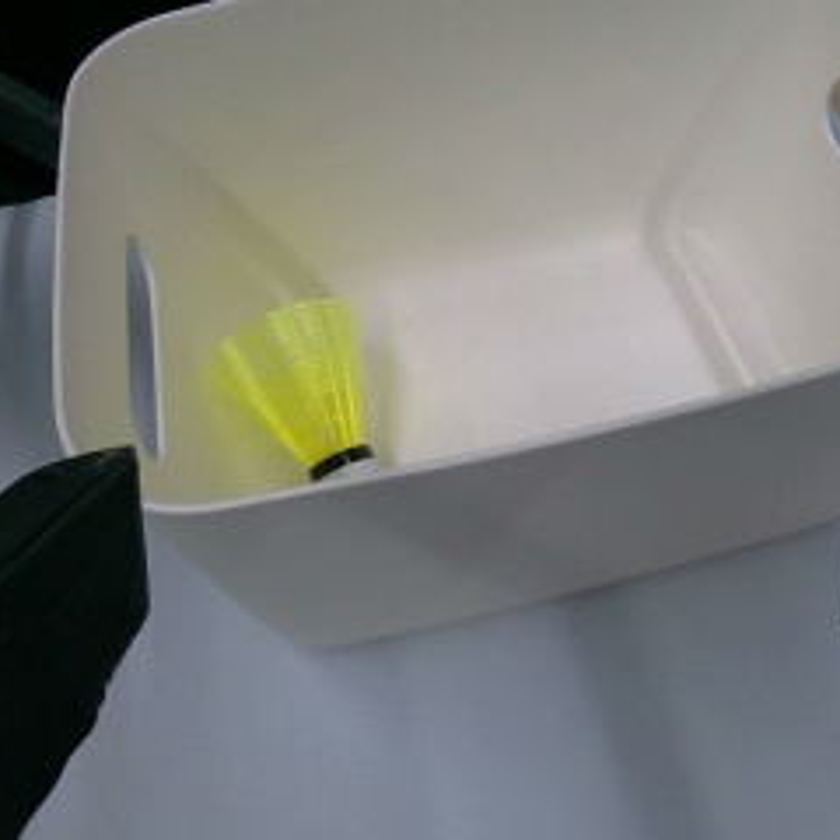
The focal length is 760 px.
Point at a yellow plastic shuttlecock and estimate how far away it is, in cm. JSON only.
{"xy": [288, 365], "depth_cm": 29.6}
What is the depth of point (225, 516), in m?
0.16
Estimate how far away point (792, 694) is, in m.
0.27
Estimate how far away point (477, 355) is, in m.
0.35
